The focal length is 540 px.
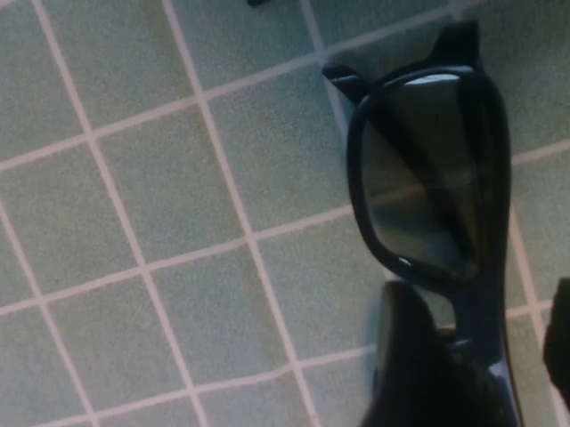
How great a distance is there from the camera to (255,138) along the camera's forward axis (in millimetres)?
175

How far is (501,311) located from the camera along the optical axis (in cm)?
17.1

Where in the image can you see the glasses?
[427,178]

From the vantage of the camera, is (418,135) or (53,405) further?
(53,405)

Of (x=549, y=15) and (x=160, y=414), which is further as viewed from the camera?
(x=160, y=414)

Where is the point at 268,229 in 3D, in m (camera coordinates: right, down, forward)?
(-0.005, 0.001, 0.182)

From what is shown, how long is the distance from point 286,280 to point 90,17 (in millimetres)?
107

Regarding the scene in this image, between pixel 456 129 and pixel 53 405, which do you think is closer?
pixel 456 129

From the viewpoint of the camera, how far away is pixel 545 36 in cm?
15.6

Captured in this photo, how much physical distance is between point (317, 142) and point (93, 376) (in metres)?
0.121

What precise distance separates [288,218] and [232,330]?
0.152ft

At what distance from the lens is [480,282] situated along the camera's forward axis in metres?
0.169

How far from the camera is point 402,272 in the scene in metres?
0.170

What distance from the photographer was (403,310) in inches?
3.66

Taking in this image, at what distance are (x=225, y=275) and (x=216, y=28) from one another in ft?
0.265

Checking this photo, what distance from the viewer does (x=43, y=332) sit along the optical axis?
203 millimetres

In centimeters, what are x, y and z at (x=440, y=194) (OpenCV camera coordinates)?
(4.8, -0.9, 16.5)

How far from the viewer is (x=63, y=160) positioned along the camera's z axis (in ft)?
0.611
